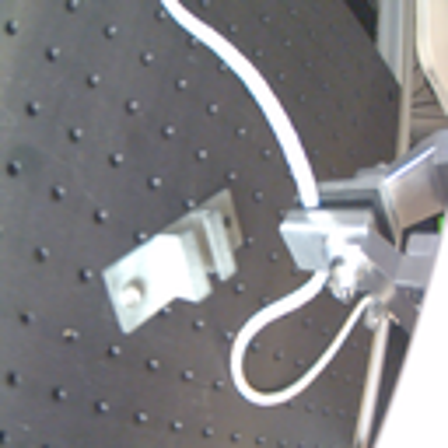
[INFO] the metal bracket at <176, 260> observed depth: 19.3 centimeters
